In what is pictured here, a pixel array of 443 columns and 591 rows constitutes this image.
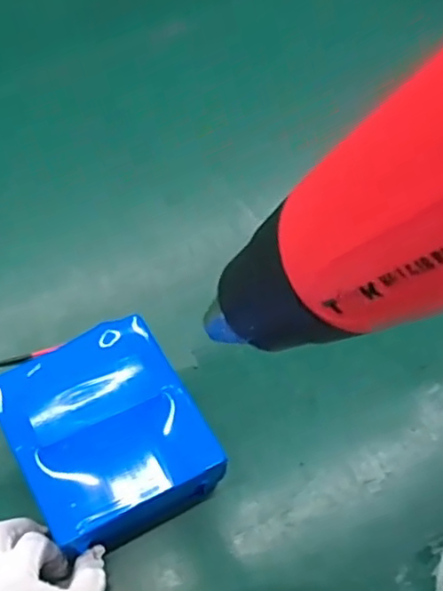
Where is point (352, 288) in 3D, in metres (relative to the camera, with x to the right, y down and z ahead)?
(0.043, -0.001, 0.221)

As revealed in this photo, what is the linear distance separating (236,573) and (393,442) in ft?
0.603

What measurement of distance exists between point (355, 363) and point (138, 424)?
0.784ft

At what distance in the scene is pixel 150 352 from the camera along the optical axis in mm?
491

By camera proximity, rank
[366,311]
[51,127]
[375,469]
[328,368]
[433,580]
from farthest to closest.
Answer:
1. [51,127]
2. [328,368]
3. [375,469]
4. [433,580]
5. [366,311]

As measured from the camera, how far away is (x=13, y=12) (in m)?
0.801

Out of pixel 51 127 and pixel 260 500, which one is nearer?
pixel 260 500

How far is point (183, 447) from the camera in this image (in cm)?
45.6

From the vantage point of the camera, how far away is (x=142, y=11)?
0.829 metres

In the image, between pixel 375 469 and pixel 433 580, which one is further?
pixel 375 469

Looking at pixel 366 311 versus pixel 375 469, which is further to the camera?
pixel 375 469

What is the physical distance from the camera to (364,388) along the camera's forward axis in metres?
0.591

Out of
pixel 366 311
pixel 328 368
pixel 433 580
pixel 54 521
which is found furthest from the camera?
pixel 328 368

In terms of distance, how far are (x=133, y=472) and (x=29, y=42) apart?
0.581 m

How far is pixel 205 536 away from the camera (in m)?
0.493

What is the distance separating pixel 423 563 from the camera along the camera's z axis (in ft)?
1.629

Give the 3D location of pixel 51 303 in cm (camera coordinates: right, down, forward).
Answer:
(-16.6, 0.9, 60.6)

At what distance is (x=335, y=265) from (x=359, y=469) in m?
0.362

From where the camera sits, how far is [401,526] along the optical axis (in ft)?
1.684

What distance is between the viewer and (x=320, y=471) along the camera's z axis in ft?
1.737

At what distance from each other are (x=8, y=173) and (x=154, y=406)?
0.429 meters

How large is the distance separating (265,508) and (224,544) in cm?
4.6

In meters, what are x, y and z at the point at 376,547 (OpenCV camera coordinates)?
(0.127, 0.206, 0.502)
